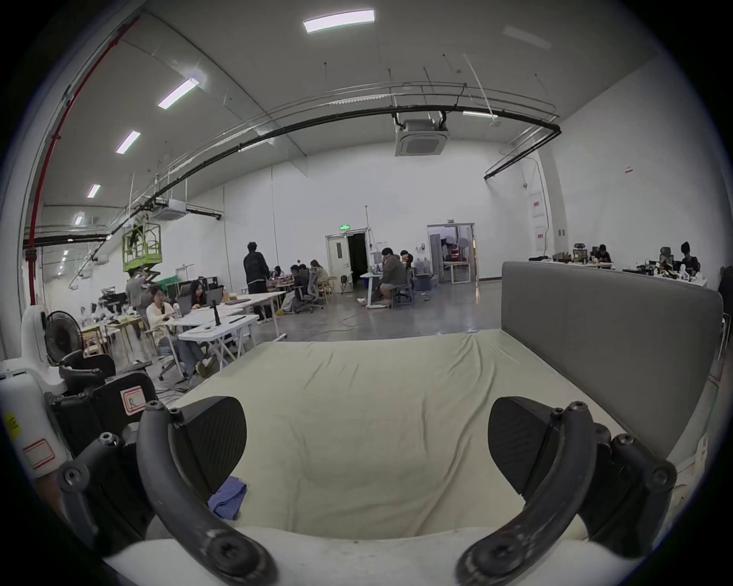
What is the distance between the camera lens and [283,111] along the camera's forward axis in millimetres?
3733

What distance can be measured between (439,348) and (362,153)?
759.1 cm

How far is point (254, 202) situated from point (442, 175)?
23.230 ft

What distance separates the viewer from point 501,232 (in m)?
6.63

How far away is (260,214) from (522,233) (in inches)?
388.54

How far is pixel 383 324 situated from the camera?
3.67 m

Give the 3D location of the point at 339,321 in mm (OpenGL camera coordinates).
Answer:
(-527, -538, -4148)

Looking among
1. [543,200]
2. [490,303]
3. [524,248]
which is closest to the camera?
[490,303]

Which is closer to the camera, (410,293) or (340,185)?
(410,293)

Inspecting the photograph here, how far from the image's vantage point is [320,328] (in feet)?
12.28

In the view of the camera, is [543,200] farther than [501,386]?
Yes

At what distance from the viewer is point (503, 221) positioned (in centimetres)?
654.7

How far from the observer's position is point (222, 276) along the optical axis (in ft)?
25.79

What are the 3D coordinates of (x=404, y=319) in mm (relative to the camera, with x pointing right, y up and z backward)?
(689, -477, -3871)

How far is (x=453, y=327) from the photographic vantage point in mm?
3131

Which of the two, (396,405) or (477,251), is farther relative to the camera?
(477,251)

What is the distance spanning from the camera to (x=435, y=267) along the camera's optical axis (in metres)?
7.17

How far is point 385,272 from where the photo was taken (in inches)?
175.35

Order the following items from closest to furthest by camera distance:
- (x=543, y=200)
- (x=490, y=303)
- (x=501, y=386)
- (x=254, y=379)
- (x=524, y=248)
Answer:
(x=501, y=386)
(x=254, y=379)
(x=490, y=303)
(x=543, y=200)
(x=524, y=248)

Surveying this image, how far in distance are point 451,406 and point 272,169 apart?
9087 mm

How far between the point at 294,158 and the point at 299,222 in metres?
2.29

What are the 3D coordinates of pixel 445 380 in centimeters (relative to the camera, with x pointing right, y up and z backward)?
(37.7, -41.7, -94.0)

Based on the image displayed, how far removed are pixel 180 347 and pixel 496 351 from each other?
9.983ft
